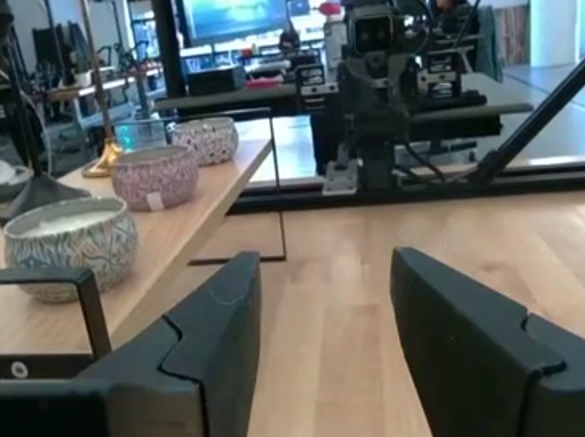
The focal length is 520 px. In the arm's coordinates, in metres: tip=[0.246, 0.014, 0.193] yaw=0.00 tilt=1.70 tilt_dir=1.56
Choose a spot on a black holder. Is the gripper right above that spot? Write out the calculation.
Black holder: pixel (42, 192)
Going straight down, the gripper lands: below the image
Offset right in the image ≈ -0.190 m
Offset up in the image ≈ 0.270 m
Image right, in the arm's axes = (cos(yaw), sin(yaw)) = (cos(0.00), sin(0.00)) = (1.000, 0.000)
Image up, in the arm's axes = (-sin(yaw), cos(yaw)) = (0.000, 1.000)
Move = offset right × image right + offset up × image up = -0.190 × (1.000, 0.000) + 0.270 × (0.000, 1.000) = (-0.190, 0.270) m
Target = tip + move = (0.246, 0.014) + (-0.190, 0.270) = (0.056, 0.284) m
Distance to move = √((-0.190)² + 0.270²) = 0.330 m
Lined up (within 0.02 m)? 0.330 ≥ 0.02, so no
